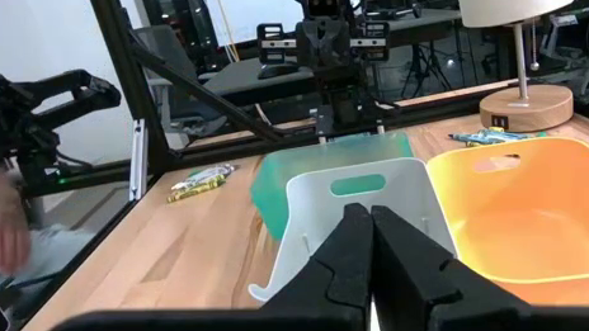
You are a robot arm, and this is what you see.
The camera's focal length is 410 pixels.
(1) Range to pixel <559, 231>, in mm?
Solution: 363 mm
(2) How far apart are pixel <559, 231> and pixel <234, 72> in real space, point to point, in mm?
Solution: 1167 mm
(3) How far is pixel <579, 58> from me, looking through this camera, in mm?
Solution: 2794 mm
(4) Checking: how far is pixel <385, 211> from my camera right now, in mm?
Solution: 100 mm
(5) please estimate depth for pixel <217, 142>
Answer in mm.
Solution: 842 mm
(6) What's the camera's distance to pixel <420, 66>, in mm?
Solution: 3374 mm
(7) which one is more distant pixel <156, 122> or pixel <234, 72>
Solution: pixel <234, 72>
